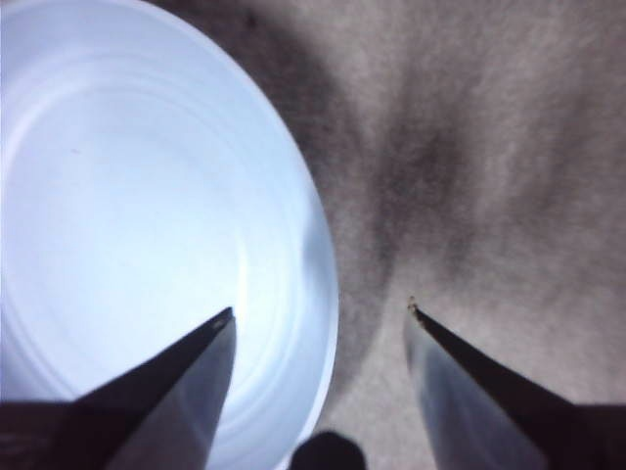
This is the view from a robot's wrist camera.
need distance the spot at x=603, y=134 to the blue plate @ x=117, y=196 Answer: Approx. 0.172 m.
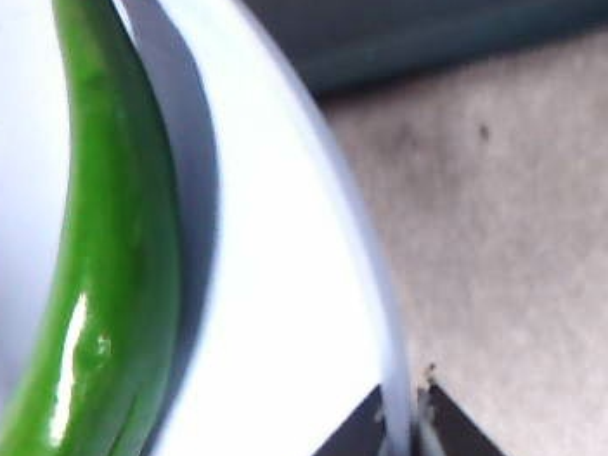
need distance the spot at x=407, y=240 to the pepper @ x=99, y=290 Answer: Approx. 0.117 m.
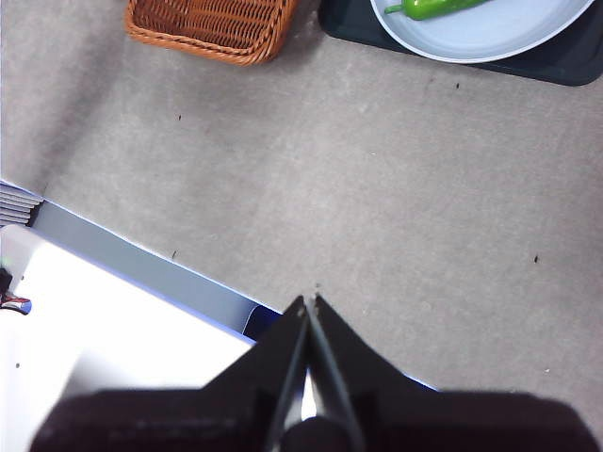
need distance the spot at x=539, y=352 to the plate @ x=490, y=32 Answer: Approx. 0.273 m.
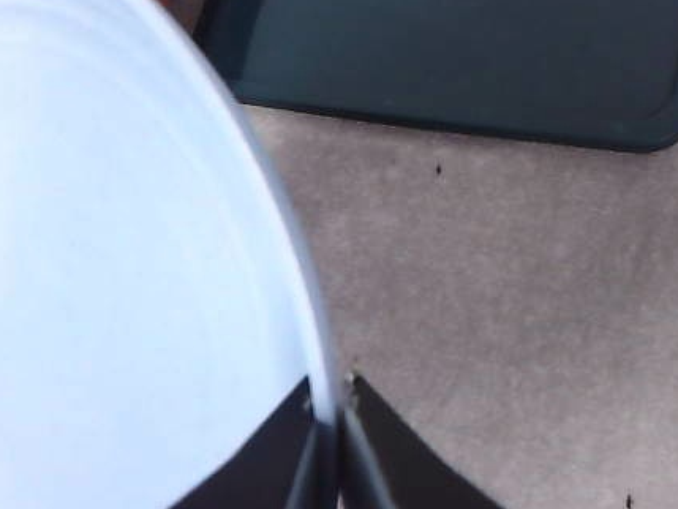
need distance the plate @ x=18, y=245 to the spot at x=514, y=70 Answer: Approx. 0.252 m.
